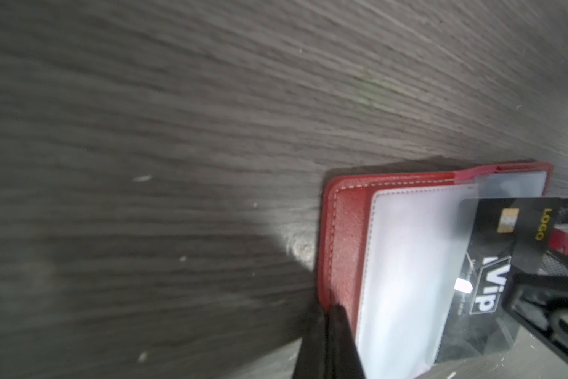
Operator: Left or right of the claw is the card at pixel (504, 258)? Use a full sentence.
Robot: Horizontally, the card at pixel (504, 258) is offset from the gripper to the right.
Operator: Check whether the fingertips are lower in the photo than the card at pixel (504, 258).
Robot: Yes.
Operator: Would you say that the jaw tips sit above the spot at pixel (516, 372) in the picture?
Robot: Yes.
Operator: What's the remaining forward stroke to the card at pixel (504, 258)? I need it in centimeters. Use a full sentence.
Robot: For the fingertips to be even with the card at pixel (504, 258), the arm must advance 3.1 centimeters.
